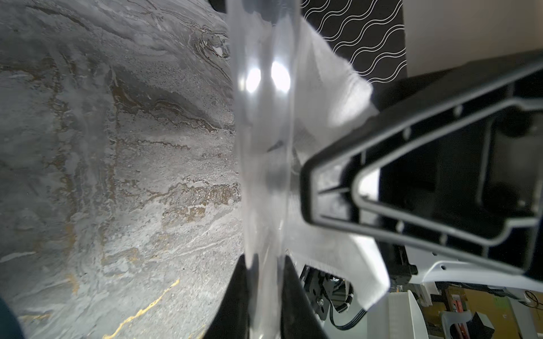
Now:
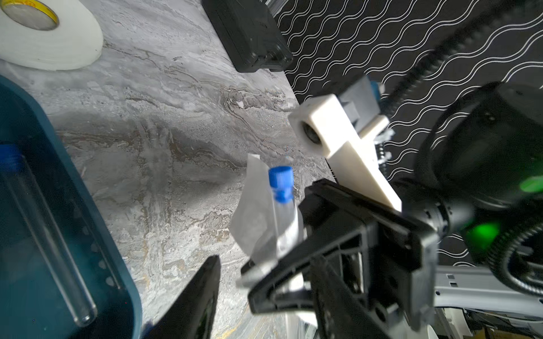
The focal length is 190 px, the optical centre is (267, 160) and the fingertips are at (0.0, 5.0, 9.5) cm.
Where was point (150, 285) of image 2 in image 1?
[80, 289]
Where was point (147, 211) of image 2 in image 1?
[72, 181]
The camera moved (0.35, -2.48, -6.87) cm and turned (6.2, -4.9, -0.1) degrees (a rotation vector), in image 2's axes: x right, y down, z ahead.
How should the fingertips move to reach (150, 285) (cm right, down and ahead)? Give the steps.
In image 1: (80, 289)
Lens distortion: small
With the camera's turn undone = (80, 289) rotated by (-6.2, 4.9, 0.1) degrees = (96, 309)
Shift in x = 96 − 150 = -54 px
Pixels from centre = 96 − 267 = -171 px
Depth = (focal length × move right − pixels from centre × move ahead) / shift = (190 × 0.35 − (-171) × (-6.87)) / (-54) = (66.5 − 1174.77) / (-54) = -1108.27 / (-54) = 20.5 cm
Right of the camera ≈ -12.6 cm
Down from the camera ≈ 12.7 cm
Offset = (right, down, depth) − fingertips = (-12.6, 12.7, 20.5) − (0.0, 5.0, 9.5) = (-12.6, 7.7, 11.0) cm
Would the fingertips close on that exact spot? no
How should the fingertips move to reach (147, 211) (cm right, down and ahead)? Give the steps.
In image 1: (72, 181)
Lens distortion: small
With the camera's turn undone = (72, 181) rotated by (-6.2, 4.9, 0.1) degrees = (100, 199)
Shift in x = 100 − 147 = -47 px
Pixels from centre = 100 − 267 = -167 px
Depth = (focal length × move right − pixels from centre × move ahead) / shift = (190 × 0.35 − (-167) × (-6.87)) / (-47) = (66.5 − 1147.29) / (-47) = -1080.79 / (-47) = 23.0 cm
Right of the camera ≈ -14.5 cm
Down from the camera ≈ 5.7 cm
Offset = (right, down, depth) − fingertips = (-14.5, 5.7, 23.0) − (0.0, 5.0, 9.5) = (-14.5, 0.7, 13.5) cm
Would the fingertips close on that exact spot? no
